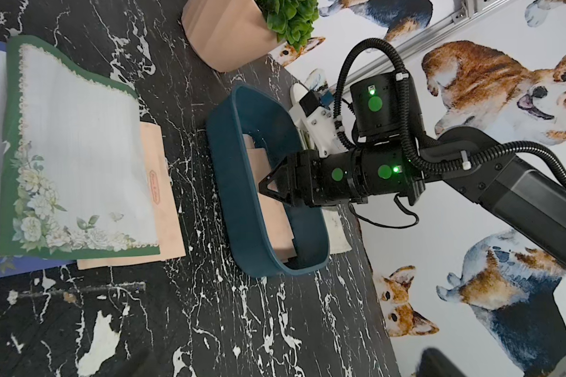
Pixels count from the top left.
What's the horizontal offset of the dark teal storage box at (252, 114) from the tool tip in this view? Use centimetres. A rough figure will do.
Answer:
6 centimetres to the left.
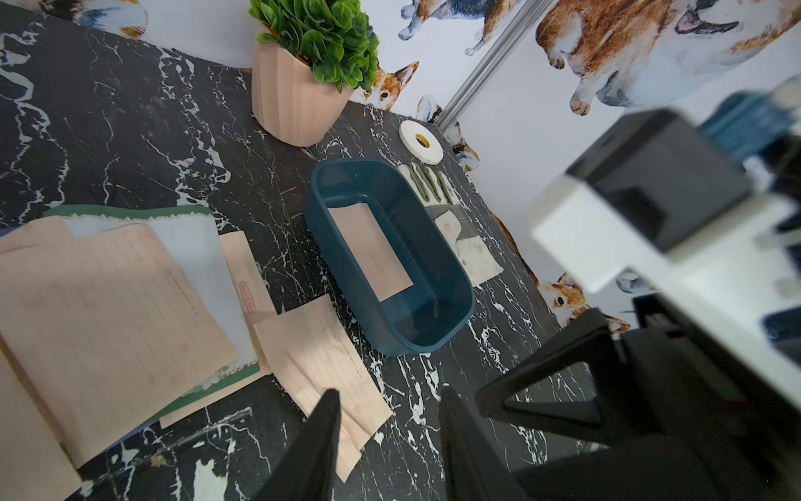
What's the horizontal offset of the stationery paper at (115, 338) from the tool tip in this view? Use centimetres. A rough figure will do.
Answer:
20 centimetres to the left.
